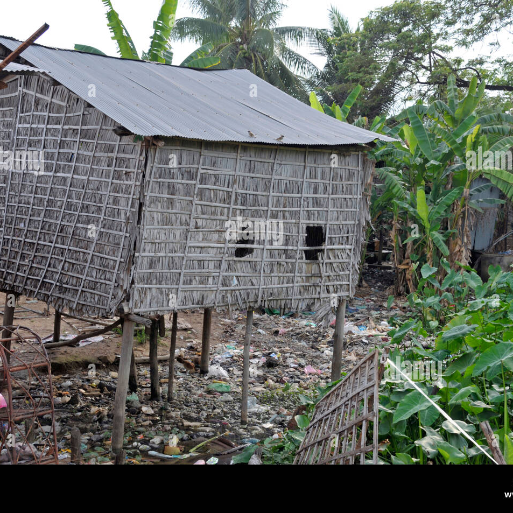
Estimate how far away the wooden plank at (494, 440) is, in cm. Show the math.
Endpoints: (483, 421), (502, 464)
True size ≈ 25.8 cm
Size in pixels = √((502 - 483)² + (464 - 421)²) = 47 px
Focal length ≈ 570 px
Depth = focal length · true size / size in pixels = 570 · 25.8 / 47 = 312.9 cm
